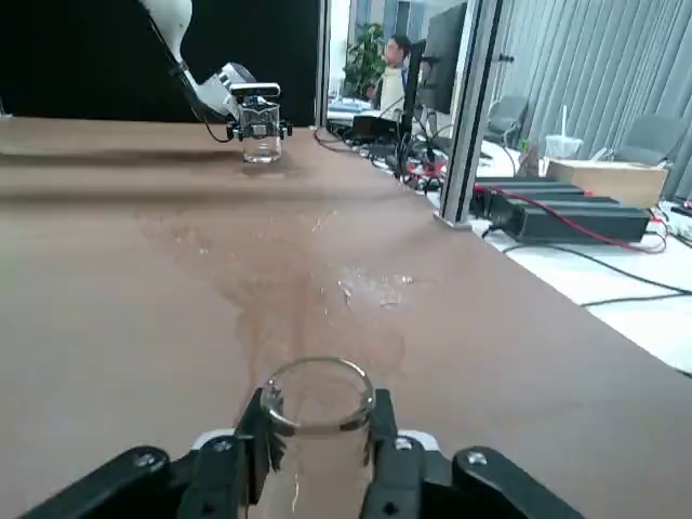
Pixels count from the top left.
In the comparison between the spot at pixel [174, 149] and the spot at pixel [582, 177], the closer to the camera is the spot at pixel [582, 177].
Seen from the camera, of the spot at pixel [270, 462] and the spot at pixel [184, 438] the further one is the spot at pixel [184, 438].
Relative to the camera, the spot at pixel [222, 235] sits at a depth of 62.7 cm.
Looking at the spot at pixel [358, 495] and the spot at pixel [266, 16], the camera sits closer to the spot at pixel [358, 495].
The actual distance between the spot at pixel [266, 16] and the spot at pixel [222, 235] is close to 122.7 cm.
